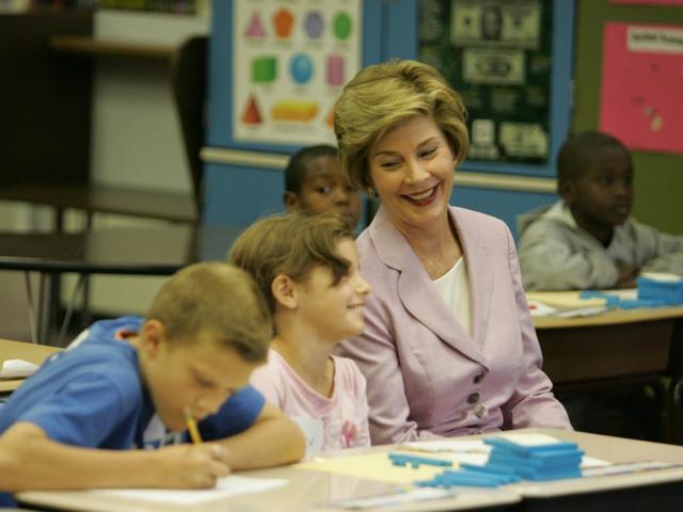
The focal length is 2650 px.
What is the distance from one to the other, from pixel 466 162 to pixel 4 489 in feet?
23.2

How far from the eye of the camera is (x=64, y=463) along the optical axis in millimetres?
3632

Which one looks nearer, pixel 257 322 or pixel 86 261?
pixel 257 322

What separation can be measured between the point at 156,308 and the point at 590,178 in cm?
479

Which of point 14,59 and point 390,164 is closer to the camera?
point 390,164

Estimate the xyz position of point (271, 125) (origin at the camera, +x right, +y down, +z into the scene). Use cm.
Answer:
(-31, -58, 1180)

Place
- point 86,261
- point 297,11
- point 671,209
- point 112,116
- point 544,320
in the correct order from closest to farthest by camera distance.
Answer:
point 544,320 → point 86,261 → point 671,209 → point 297,11 → point 112,116

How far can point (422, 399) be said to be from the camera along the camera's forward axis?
17.2 feet

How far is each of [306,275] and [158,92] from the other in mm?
9072

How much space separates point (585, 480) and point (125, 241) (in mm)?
5420

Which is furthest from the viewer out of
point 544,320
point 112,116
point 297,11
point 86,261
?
point 112,116

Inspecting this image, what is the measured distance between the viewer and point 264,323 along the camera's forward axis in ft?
12.7

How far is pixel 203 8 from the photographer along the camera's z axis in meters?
13.0

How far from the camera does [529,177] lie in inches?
410

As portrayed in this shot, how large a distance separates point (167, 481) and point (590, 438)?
1214 millimetres

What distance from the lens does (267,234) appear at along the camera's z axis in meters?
4.72

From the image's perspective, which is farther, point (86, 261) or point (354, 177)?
point (86, 261)

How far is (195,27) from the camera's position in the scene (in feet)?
42.9

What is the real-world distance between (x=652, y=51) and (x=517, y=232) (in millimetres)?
919

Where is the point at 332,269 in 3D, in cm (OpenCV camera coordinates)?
(-2, 2, 467)

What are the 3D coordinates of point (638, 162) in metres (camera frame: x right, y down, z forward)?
(1.11, -0.35, 9.91)

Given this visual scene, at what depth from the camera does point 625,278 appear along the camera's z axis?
821cm

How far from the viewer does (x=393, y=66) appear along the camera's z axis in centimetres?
542
